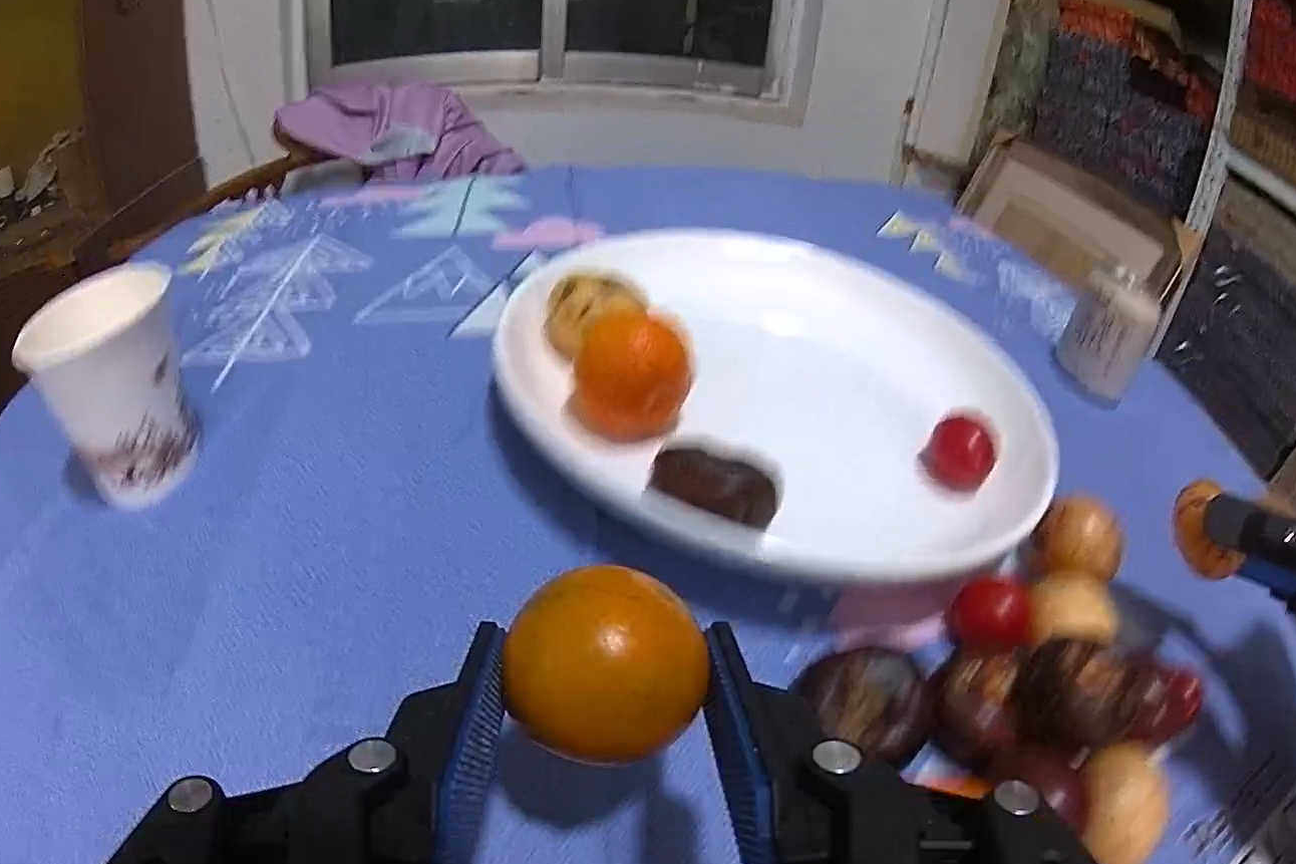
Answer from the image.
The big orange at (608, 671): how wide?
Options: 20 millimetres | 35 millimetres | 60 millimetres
35 millimetres

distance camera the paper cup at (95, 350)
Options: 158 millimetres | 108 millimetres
158 millimetres

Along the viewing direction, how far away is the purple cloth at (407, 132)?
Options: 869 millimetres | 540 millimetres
869 millimetres

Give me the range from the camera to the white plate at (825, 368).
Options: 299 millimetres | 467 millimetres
299 millimetres

